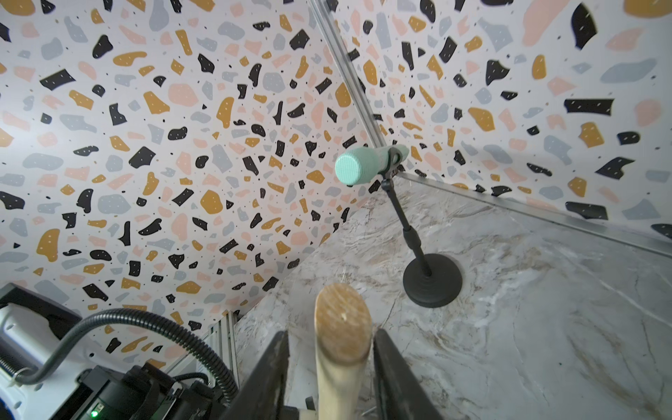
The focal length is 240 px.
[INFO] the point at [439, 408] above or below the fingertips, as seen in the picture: below
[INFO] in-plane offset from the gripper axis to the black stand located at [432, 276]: 20.5 centimetres to the right, then 24.4 centimetres down
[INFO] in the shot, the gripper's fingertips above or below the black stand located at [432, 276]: below
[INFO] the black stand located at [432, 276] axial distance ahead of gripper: 31.3 centimetres
